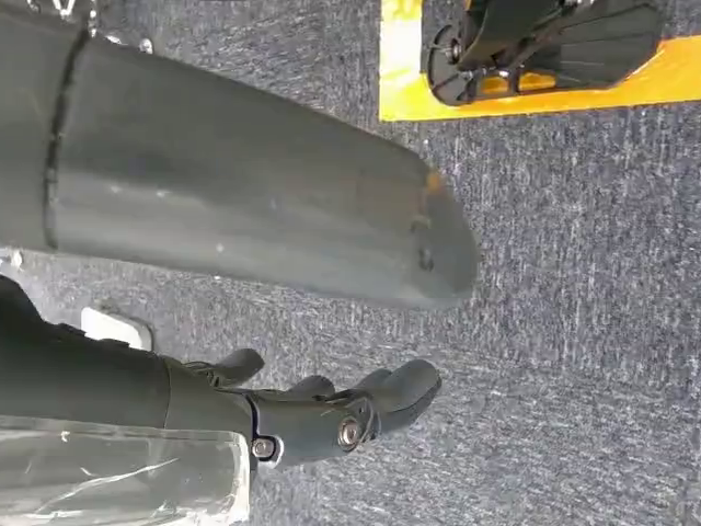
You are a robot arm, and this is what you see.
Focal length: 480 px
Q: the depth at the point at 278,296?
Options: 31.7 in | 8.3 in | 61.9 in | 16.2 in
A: 31.7 in
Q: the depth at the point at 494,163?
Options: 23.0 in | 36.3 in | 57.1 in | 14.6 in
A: 23.0 in
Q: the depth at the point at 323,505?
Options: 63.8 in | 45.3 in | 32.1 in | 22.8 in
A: 32.1 in
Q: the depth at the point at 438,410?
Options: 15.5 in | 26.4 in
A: 26.4 in
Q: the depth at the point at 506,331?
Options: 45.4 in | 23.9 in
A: 23.9 in
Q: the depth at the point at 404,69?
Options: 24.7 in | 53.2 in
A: 24.7 in
